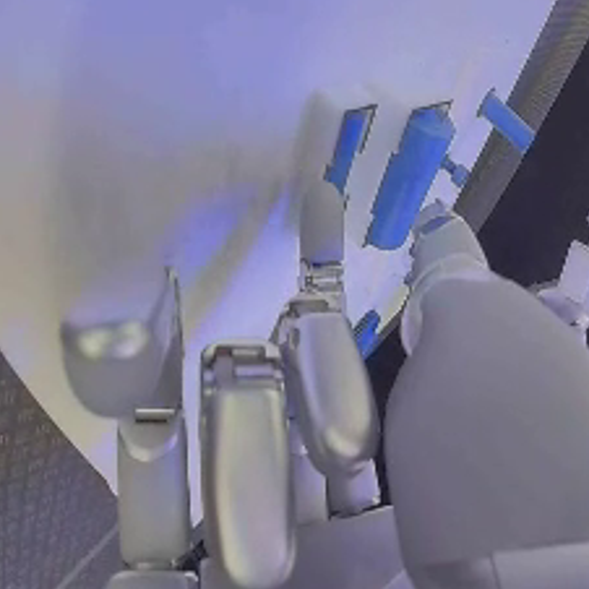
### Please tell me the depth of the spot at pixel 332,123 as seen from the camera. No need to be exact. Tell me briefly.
Depth: 5 inches.

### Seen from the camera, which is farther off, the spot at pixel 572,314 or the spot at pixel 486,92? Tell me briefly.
The spot at pixel 572,314, I'd say.

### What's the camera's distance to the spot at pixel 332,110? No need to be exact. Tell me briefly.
Its depth is about 5 inches.

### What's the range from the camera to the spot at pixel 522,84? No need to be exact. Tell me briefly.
That's 12 inches.

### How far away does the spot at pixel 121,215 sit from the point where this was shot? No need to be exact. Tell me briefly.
Maybe 4 inches.

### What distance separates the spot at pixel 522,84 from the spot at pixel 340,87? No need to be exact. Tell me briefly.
About 12 inches, straight-line.

